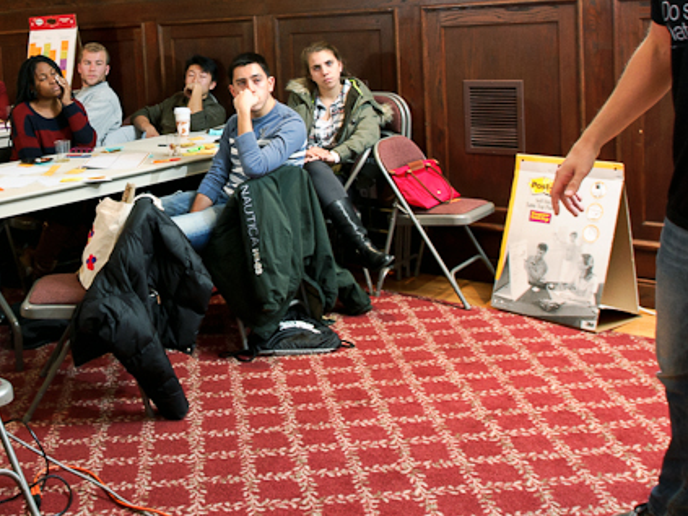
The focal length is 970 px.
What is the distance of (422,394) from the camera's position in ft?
12.9

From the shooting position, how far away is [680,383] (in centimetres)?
255

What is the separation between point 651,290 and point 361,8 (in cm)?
222

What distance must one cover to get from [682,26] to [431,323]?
111 inches

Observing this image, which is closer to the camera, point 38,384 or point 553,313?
point 38,384

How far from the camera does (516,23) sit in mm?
5301

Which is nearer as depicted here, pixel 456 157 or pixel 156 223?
pixel 156 223

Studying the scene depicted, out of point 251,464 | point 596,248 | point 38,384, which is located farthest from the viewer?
point 596,248

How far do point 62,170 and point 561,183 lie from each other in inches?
108

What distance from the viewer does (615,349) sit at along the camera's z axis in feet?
14.7

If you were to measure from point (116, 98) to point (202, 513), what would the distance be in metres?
4.42

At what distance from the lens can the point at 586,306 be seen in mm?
4801

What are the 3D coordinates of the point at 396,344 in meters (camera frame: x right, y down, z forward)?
(0.21, 0.38, 4.55)

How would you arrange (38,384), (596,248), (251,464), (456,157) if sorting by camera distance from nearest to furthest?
1. (251,464)
2. (38,384)
3. (596,248)
4. (456,157)

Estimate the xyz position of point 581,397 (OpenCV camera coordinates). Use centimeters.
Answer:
(85, 51, 391)

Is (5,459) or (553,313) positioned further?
(553,313)

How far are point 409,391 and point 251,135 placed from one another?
131cm

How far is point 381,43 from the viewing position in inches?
229

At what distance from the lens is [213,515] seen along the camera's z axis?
2.97 m

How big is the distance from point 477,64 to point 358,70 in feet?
2.52

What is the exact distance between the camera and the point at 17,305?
16.4 ft

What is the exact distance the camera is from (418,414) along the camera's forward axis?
3.75m

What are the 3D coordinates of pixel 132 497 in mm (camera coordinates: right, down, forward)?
(-675, 753, 3080)
